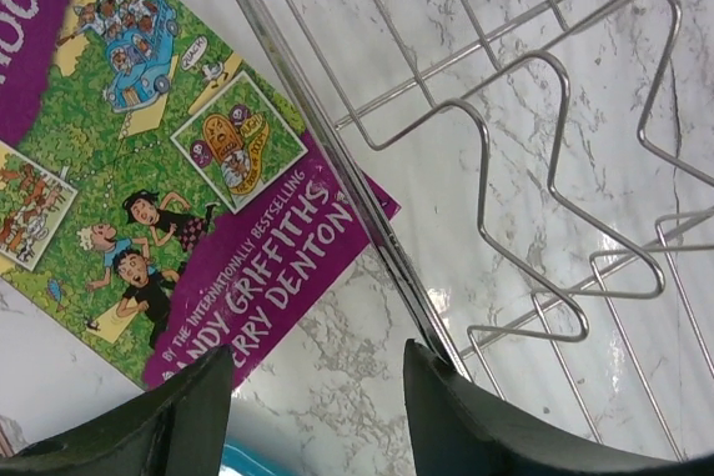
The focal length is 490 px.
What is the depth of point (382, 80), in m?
0.216
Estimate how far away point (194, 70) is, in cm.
18.0
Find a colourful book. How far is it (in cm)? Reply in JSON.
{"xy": [135, 180], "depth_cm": 18.8}
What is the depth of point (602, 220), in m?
0.233
